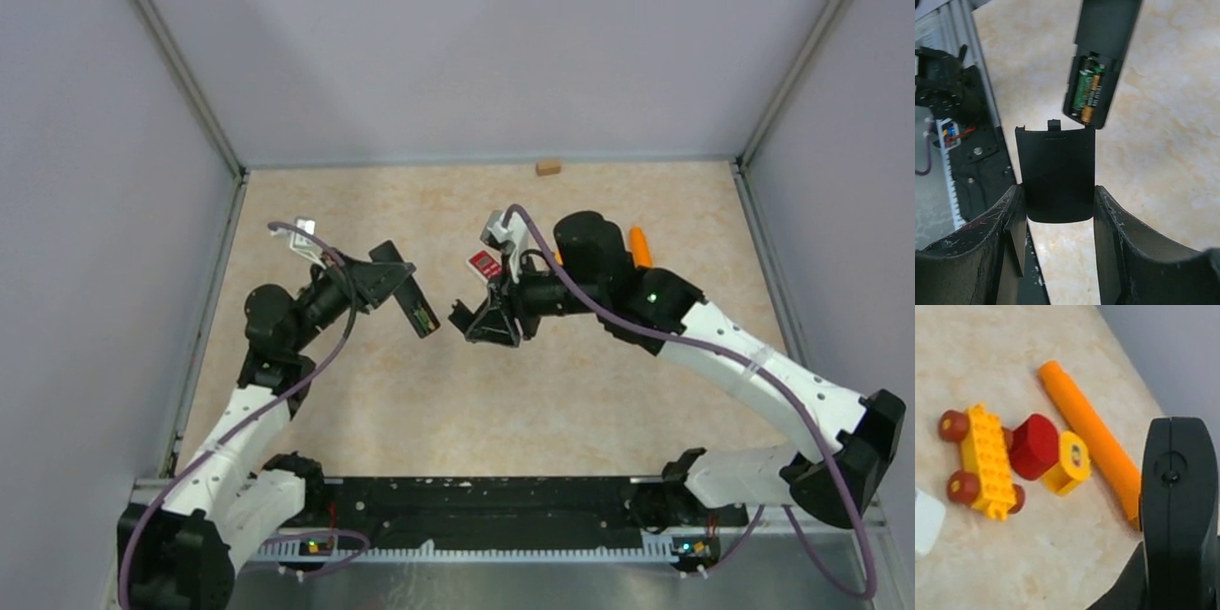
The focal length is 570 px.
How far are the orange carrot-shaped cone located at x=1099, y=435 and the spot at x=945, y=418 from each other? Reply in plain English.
As the crow flies, the orange carrot-shaped cone located at x=1099, y=435 to the spot at x=945, y=418 is 18.6 cm.
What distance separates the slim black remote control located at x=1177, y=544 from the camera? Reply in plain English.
The slim black remote control located at x=1177, y=544 lies at roughly 10.0 cm from the camera.
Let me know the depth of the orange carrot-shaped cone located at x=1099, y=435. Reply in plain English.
The distance from the camera to the orange carrot-shaped cone located at x=1099, y=435 is 65.3 cm.
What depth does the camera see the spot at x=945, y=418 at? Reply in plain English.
The depth at the spot at x=945, y=418 is 53.2 cm.
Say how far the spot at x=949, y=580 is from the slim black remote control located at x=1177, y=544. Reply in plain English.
The distance of the spot at x=949, y=580 from the slim black remote control located at x=1177, y=544 is about 37.8 cm.
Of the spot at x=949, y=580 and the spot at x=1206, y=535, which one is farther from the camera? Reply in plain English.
Of the spot at x=1206, y=535 and the spot at x=949, y=580, the more remote from the camera is the spot at x=949, y=580.
